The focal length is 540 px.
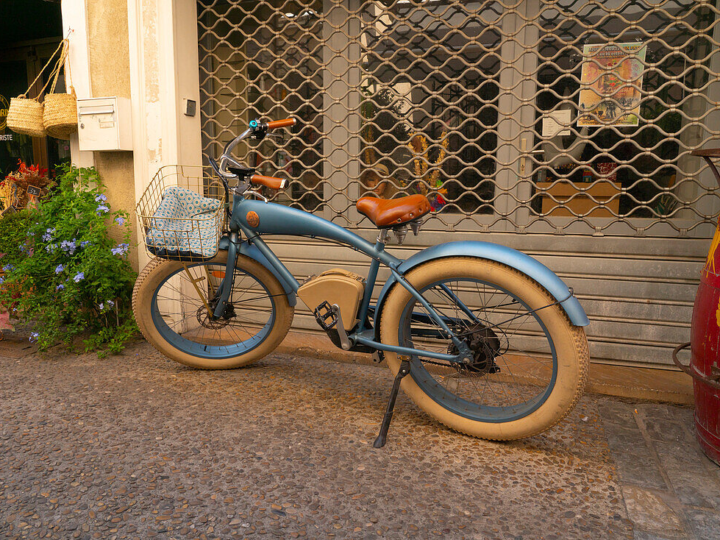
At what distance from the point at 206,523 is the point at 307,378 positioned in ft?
4.91

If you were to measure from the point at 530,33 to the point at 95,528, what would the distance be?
3.71m

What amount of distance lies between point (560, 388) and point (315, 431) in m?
1.18

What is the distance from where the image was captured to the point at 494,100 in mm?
3660

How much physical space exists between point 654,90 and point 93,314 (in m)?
4.14

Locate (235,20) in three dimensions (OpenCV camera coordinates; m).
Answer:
(-1.06, -2.12, 4.57)

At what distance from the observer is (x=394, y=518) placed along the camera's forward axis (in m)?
2.04

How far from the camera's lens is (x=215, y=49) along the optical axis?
430 centimetres

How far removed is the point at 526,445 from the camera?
2.64 metres

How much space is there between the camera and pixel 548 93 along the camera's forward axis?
3721 mm

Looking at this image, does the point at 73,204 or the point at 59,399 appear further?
the point at 73,204

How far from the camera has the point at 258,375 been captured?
11.3ft

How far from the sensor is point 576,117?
12.0 ft

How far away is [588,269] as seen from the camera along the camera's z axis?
3.58m

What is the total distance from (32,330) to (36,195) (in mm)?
1120

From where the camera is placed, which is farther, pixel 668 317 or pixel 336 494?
pixel 668 317

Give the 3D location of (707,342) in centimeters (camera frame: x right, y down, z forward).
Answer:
(150, 31, 239)

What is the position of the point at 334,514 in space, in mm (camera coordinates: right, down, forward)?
(-96, 934, 2062)

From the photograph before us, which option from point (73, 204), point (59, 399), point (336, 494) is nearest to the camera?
point (336, 494)

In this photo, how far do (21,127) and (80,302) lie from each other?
146cm

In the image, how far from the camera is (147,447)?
2504 mm

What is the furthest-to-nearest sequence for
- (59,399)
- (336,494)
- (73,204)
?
1. (73,204)
2. (59,399)
3. (336,494)
